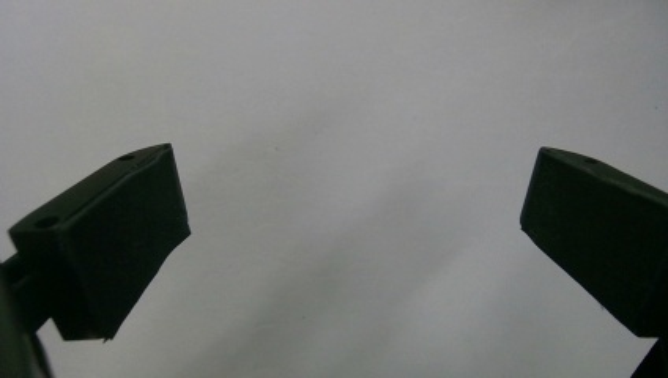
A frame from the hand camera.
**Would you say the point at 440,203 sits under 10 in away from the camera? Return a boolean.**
true

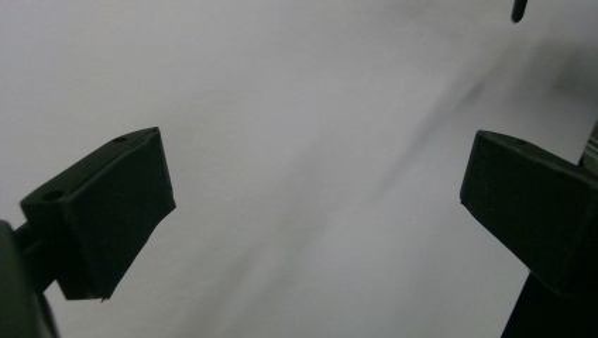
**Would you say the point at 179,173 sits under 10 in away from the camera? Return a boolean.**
true

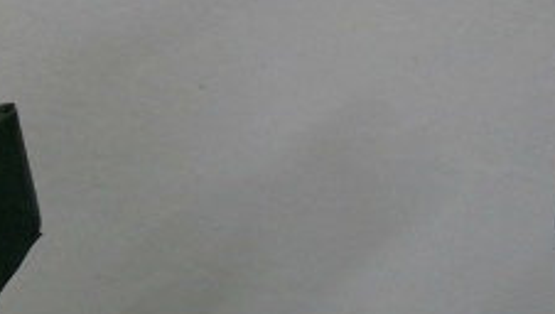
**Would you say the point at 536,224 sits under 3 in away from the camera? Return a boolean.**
false

